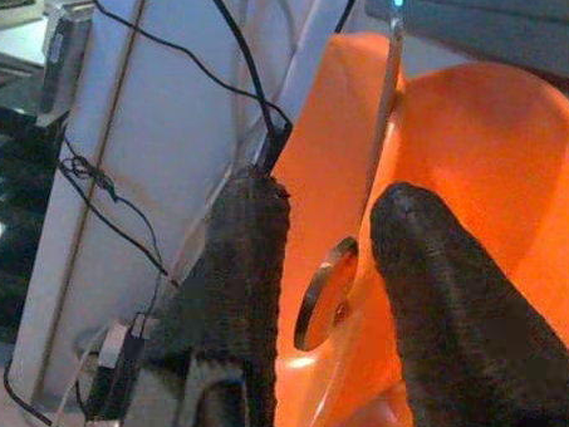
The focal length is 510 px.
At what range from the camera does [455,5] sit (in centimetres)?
27.2

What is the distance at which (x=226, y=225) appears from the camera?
0.084m

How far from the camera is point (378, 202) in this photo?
0.329 ft

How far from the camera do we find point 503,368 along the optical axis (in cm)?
6.1

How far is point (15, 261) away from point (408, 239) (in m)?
0.694

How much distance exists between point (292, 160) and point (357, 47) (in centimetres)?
9.1

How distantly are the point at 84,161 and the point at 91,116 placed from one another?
0.048 metres

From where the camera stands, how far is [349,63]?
0.217 meters

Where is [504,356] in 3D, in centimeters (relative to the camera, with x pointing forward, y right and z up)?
(6.1, 2.6, -1.7)

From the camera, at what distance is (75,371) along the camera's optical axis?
2.276ft

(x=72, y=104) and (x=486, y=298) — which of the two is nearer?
(x=486, y=298)

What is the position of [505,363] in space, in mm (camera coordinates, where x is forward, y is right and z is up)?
(61, 26, -18)

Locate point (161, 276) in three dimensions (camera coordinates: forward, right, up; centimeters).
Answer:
(62.0, -14.9, -7.8)

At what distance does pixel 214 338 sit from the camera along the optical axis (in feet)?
0.206

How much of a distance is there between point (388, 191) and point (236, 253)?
3.6cm

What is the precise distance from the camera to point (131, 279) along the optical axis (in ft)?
2.042

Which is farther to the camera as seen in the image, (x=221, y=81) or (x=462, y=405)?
(x=221, y=81)

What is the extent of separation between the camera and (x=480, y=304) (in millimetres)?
67

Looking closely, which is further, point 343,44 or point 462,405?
point 343,44

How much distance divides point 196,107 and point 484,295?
478 millimetres

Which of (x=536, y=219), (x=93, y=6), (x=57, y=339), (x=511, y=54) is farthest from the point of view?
(x=57, y=339)

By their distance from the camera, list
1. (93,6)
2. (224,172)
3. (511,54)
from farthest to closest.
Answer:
1. (224,172)
2. (93,6)
3. (511,54)

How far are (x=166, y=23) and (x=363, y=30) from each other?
0.621ft
